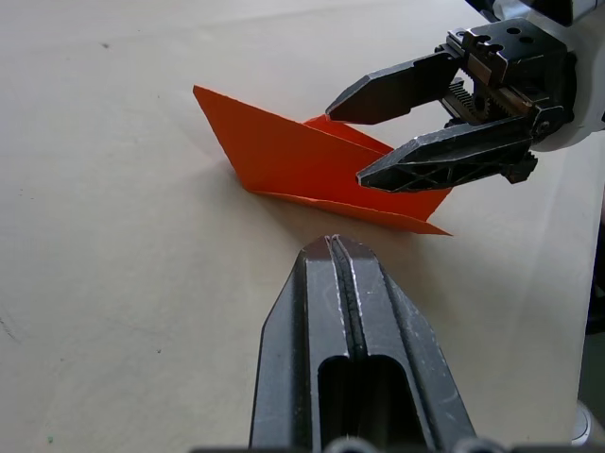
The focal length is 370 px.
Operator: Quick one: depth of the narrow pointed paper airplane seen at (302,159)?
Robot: roughly 18.7 cm
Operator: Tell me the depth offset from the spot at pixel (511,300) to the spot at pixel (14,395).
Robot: roughly -13.1 cm
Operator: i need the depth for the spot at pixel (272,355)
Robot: roughly 6.2 cm
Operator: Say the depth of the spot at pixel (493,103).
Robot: roughly 17.6 cm
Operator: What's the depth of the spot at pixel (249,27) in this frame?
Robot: roughly 28.9 cm
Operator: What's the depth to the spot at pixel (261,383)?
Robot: roughly 5.8 cm
